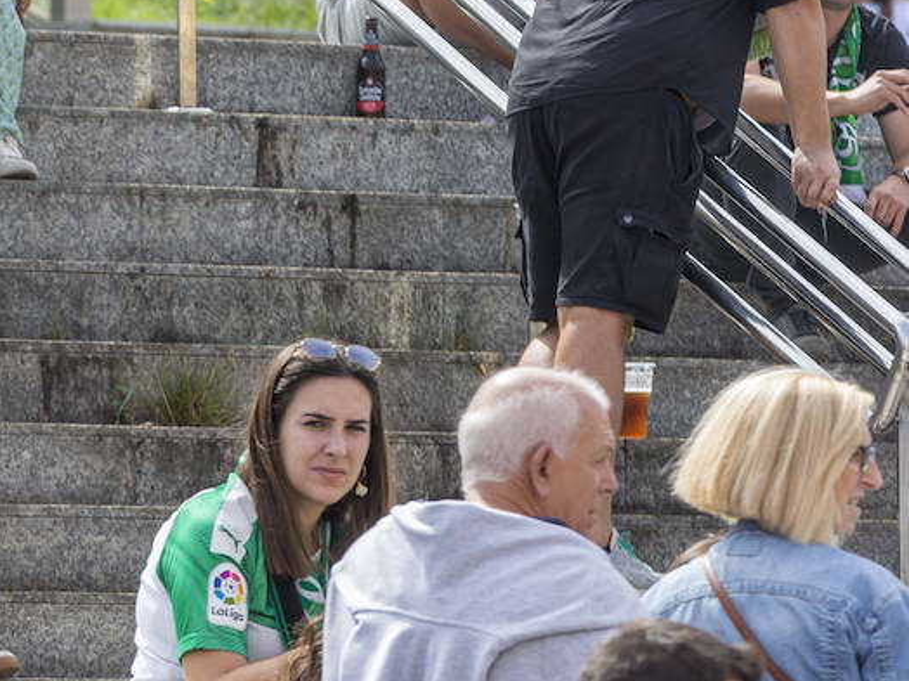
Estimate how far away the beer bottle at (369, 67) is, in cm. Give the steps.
Edges: (372, 17), (370, 117)
Physical size ≈ 29.4 cm
Size in pixels = sqrt((372 - 370)^2 + (117 - 17)^2) = 100 px
Focal length ≈ 6040 px
Distance = focal length * physical size / size in pixels = 6040 * 29.4 / 100 = 1775.8 cm
